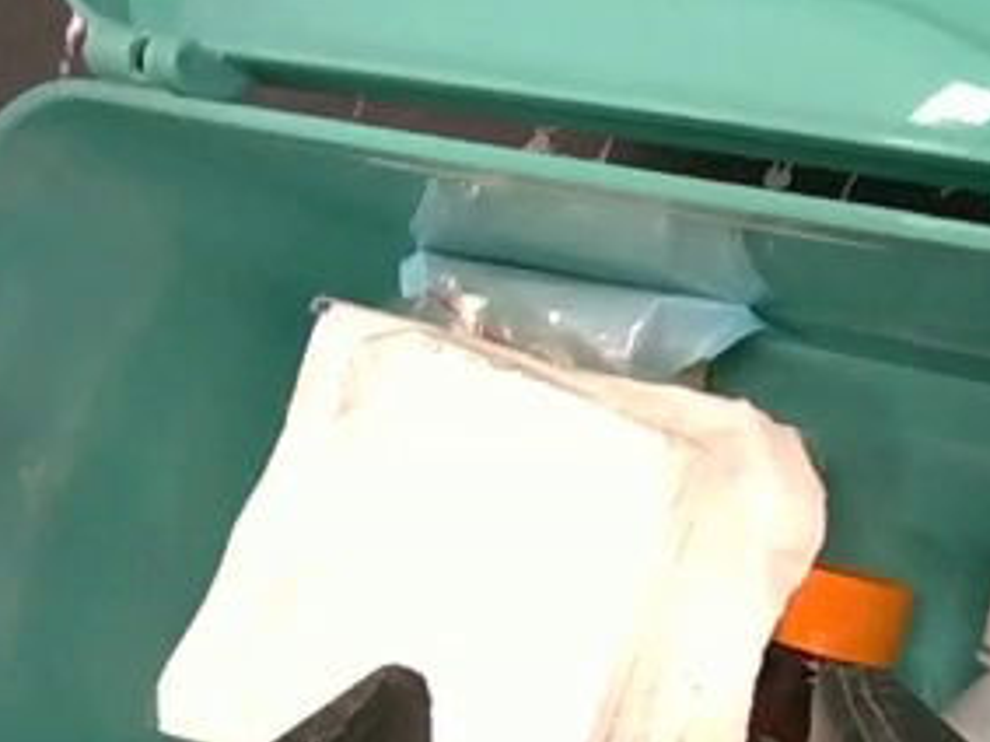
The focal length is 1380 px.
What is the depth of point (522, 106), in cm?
20.0
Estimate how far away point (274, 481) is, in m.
0.267
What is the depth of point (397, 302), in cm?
28.9
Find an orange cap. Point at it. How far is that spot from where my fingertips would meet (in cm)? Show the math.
Where the fingertips would meet: pixel (616, 689), depth ≈ 14.9 cm
Orange cap: pixel (841, 617), depth ≈ 25.6 cm
Ahead = object depth − fingertip depth = 25.6 − 14.9 = 10.7 cm
Right of the fingertips ≈ 3.6 cm
Down from the fingertips ≈ -0.1 cm
Straight-line distance = √(ahead² + right² + down²) = √(10.7² + 3.6² + (-0.1)²) = 11.3 cm
